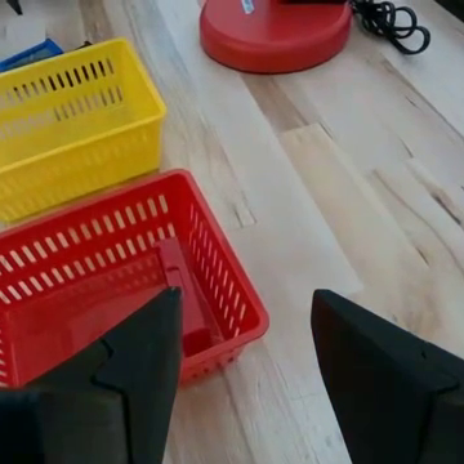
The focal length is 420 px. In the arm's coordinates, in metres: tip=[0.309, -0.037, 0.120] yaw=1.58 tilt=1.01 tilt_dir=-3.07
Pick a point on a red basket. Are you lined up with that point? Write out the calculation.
Red basket: at (38, 288)
Spot straight below the gripper: (253, 428)
Error right in the image ≈ -0.130 m
Error up in the image ≈ 0.081 m
Image right, in the arm's axes = (cos(yaw), sin(yaw)) = (cos(1.58), sin(1.58)) = (-0.009, 1.000)
Image up, in the arm's axes = (-sin(yaw), cos(yaw)) = (-1.000, -0.009)
Move = error right * image right + error up * image up = -0.130 * (-0.009, 1.000) + 0.081 * (-1.000, -0.009) = (-0.080, -0.131) m
Goal = tip + move = (0.309, -0.037) + (-0.080, -0.131) = (0.229, -0.168) m
Length of the move = sqrt((-0.080)^2 + (-0.131)^2) = 0.153 m
Lined up (within 0.02 m)? 0.153 >= 0.02, so no
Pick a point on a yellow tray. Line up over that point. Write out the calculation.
Yellow tray: at (49, 128)
Spot straight below the gripper: (253, 428)
Error right in the image ≈ -0.160 m
Error up in the image ≈ 0.238 m
Image right, in the arm's axes = (cos(yaw), sin(yaw)) = (cos(1.58), sin(1.58)) = (-0.009, 1.000)
Image up, in the arm's axes = (-sin(yaw), cos(yaw)) = (-1.000, -0.009)
Move = error right * image right + error up * image up = -0.160 * (-0.009, 1.000) + 0.238 * (-1.000, -0.009) = (-0.237, -0.162) m
Goal = tip + move = (0.309, -0.037) + (-0.237, -0.162) = (0.072, -0.199) m
Length of the move = sqrt((-0.237)^2 + (-0.162)^2) = 0.287 m
Lined up already (within 0.02 m)? 0.287 >= 0.02, so no
